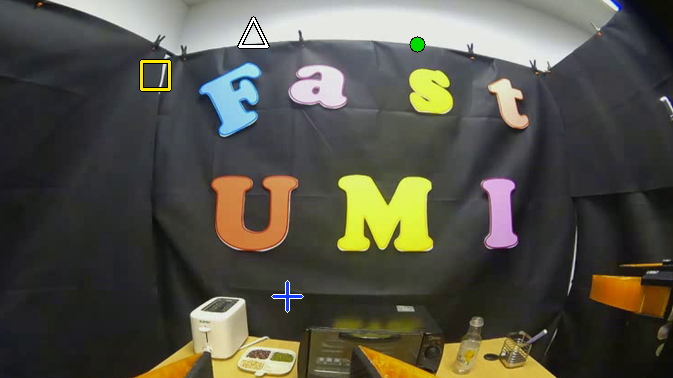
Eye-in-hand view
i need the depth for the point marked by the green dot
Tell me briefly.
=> Somewhere near 118.1cm.
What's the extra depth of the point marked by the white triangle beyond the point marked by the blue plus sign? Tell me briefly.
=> The gap is 29.9cm.
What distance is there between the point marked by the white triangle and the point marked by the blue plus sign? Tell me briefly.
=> I get 137.1cm.
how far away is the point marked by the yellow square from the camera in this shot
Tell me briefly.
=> I'd estimate 96.0cm.
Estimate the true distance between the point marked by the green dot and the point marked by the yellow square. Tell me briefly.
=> The distance is about 115.3cm.
